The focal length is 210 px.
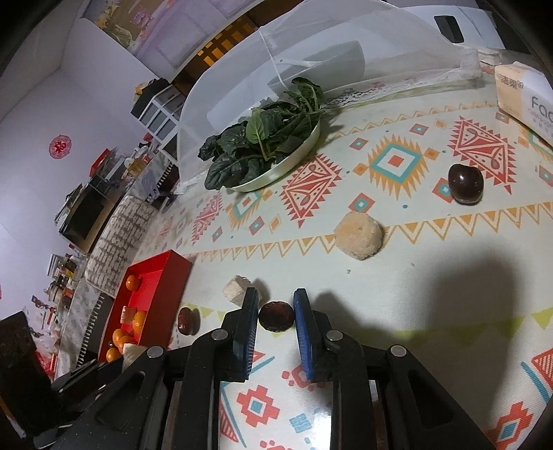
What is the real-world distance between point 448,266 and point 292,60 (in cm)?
45.6

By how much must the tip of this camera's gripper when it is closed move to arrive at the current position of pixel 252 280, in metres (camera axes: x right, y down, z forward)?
(-0.020, 0.001, 0.057)

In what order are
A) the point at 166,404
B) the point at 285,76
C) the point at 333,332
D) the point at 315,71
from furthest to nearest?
the point at 285,76
the point at 315,71
the point at 333,332
the point at 166,404

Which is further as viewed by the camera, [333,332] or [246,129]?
[246,129]

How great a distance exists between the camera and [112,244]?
0.64 m

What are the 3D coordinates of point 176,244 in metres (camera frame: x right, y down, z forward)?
(-0.172, 0.009, 0.349)

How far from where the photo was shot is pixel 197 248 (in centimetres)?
28.7

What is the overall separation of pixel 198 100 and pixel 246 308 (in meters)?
0.50

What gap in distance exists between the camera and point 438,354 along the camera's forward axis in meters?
0.07

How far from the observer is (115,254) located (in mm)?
641

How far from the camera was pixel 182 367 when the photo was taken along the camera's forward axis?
6.4 cm

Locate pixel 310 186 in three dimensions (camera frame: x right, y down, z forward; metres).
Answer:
(0.038, -0.054, 0.210)

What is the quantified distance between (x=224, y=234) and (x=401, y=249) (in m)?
0.20

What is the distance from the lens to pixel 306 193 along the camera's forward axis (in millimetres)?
207

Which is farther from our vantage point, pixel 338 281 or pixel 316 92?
pixel 316 92

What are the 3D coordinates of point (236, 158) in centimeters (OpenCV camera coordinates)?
(-4.7, -10.2, 25.2)

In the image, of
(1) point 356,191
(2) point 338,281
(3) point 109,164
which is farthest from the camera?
(3) point 109,164

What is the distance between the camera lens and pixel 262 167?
25.7 cm

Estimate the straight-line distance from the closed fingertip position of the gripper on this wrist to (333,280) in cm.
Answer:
4.2

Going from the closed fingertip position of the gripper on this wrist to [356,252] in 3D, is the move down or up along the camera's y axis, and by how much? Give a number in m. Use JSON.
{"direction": "up", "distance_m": 0.028}

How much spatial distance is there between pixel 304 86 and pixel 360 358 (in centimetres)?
29.0

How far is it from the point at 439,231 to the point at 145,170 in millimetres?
1709

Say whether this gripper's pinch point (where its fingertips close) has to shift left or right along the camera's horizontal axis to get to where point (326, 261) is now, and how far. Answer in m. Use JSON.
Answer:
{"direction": "right", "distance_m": 0.037}

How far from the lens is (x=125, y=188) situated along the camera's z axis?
1.30 meters

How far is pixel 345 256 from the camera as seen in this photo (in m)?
0.14

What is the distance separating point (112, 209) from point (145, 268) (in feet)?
4.06
